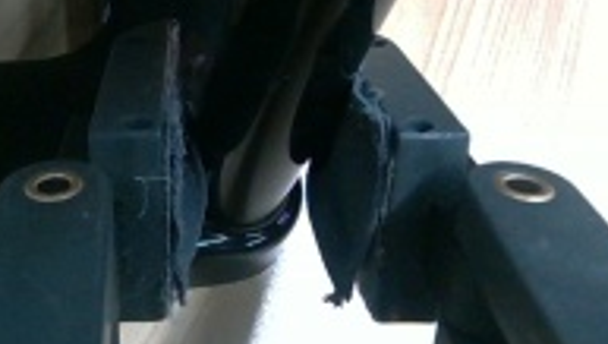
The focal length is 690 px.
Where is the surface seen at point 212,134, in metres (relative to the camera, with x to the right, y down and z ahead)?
(-0.013, -0.005, 0.092)

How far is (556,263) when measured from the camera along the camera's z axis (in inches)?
2.64

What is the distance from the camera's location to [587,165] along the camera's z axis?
0.153 meters

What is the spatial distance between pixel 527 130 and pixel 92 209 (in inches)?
4.34

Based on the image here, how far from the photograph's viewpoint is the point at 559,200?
0.076 metres

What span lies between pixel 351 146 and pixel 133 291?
0.106ft

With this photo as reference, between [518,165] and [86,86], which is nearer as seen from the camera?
[518,165]

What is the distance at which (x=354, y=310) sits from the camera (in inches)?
4.82

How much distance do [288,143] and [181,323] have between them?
0.040 metres

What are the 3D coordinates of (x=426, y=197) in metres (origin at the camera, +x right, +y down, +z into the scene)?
(0.014, 0.003, 0.082)

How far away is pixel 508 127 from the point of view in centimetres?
15.2

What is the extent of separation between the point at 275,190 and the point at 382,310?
23 mm

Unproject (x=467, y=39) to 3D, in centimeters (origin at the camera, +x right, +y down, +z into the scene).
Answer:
(3.7, -3.1, 16.1)

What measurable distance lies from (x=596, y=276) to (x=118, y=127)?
4.9 centimetres

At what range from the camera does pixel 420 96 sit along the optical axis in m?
0.087

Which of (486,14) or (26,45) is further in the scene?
(486,14)

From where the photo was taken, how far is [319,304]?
0.397 ft

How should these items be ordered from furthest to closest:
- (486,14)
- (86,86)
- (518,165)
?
(486,14), (86,86), (518,165)

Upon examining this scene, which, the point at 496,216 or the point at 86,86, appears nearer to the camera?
the point at 496,216

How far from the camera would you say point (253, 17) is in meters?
0.076

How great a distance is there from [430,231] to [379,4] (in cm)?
2.7

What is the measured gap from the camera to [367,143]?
8.3cm

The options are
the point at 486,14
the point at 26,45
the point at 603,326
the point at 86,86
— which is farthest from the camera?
the point at 486,14
